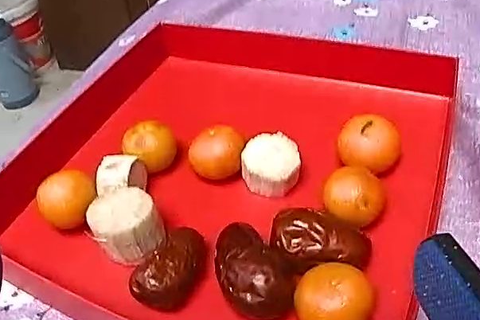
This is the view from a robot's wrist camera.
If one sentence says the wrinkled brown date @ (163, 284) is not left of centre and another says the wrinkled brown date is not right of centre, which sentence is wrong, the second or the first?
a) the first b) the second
a)
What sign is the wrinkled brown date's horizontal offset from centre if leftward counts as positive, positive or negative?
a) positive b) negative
a)
